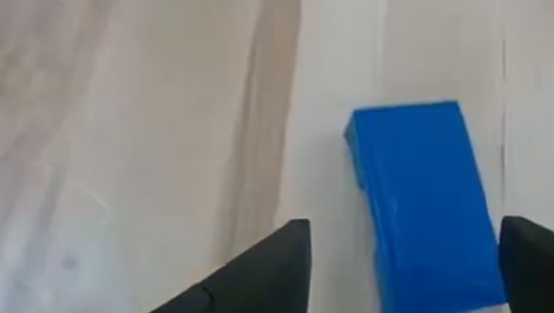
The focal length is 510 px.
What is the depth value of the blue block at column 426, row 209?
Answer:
149 millimetres.
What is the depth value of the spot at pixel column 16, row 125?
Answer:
165 millimetres.
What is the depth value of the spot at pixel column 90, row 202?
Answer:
160 millimetres.
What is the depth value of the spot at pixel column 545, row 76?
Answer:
191 millimetres.
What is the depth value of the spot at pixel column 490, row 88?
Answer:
187 millimetres.
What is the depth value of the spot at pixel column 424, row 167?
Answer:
153 millimetres.
